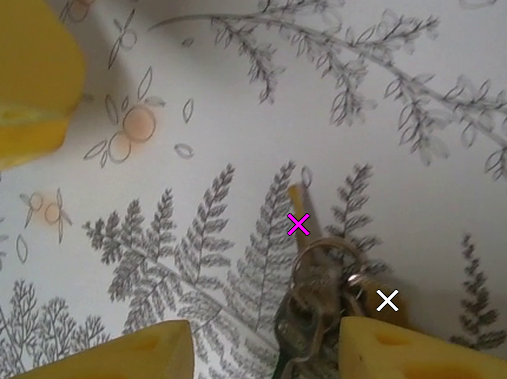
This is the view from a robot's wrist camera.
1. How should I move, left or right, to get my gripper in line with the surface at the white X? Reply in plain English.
Confirmed: right.
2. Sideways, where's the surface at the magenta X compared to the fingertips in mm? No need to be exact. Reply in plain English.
From here, 9 mm right.
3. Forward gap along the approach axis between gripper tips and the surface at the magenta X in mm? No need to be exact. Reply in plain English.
Roughly 33 mm ahead of the tips.
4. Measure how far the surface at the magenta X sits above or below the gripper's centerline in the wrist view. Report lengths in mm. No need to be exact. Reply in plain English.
Looks like 7 mm up.
